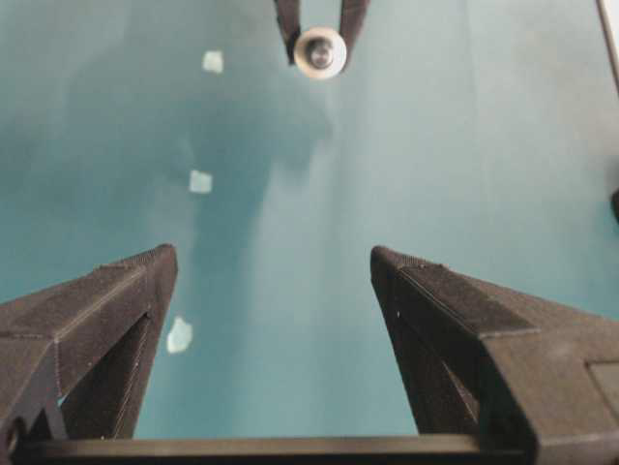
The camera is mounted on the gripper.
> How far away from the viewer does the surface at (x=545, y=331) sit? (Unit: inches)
In this image, the depth of the surface at (x=545, y=331) is roughly 3.4 inches.
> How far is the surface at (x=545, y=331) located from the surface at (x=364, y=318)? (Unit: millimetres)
As the crow flies, the surface at (x=545, y=331) to the surface at (x=364, y=318) is 254 millimetres.
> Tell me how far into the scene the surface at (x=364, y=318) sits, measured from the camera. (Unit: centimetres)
The camera sees the surface at (x=364, y=318) at a depth of 33.9 centimetres.
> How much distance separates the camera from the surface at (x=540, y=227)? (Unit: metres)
Relative to the camera, the surface at (x=540, y=227) sits at a depth of 0.400 metres.
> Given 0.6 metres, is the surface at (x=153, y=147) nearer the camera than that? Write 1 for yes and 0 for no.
1
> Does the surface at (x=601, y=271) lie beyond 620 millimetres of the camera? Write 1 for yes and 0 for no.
0
